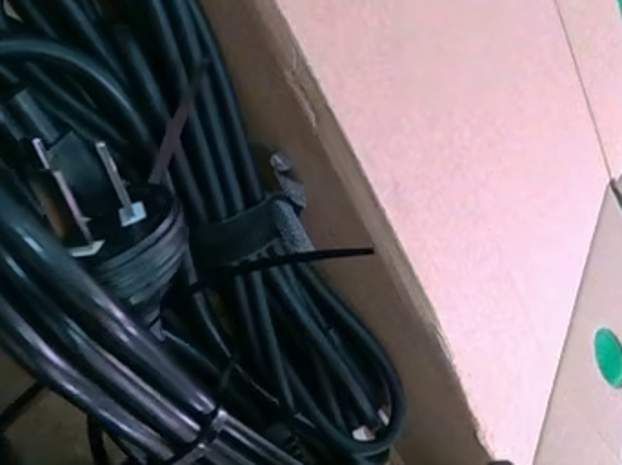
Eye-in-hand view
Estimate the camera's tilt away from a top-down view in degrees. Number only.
39

